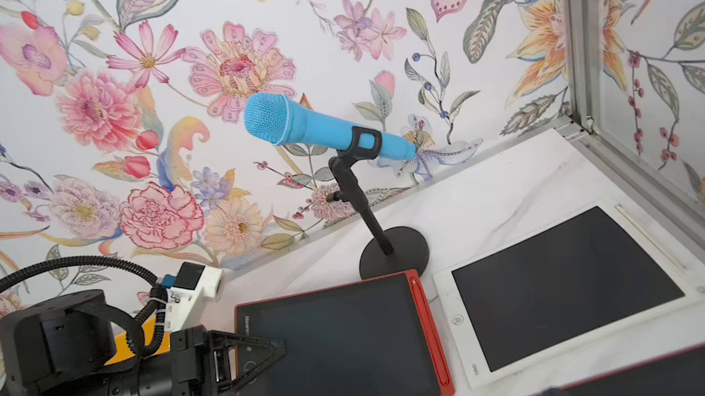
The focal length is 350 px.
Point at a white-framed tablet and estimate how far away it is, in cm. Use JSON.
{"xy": [601, 276], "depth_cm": 40.7}
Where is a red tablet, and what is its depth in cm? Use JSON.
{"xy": [361, 367], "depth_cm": 40.6}
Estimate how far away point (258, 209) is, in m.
0.66
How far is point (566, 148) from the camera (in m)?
0.57
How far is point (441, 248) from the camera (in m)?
0.54
